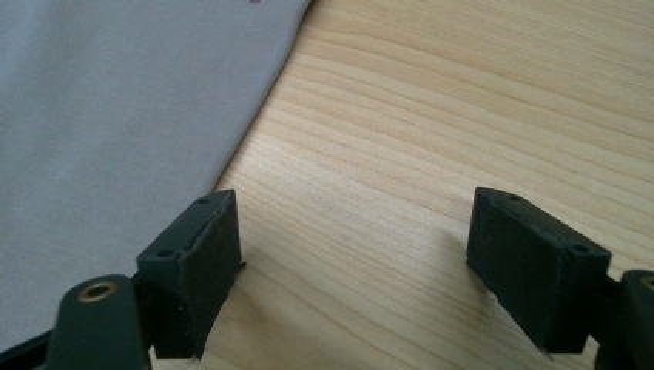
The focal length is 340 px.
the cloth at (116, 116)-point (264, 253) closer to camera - Point (264, 253).
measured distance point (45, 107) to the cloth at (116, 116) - 4 cm.
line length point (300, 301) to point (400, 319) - 4 cm.
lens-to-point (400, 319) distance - 12 cm.
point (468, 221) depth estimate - 13 cm.
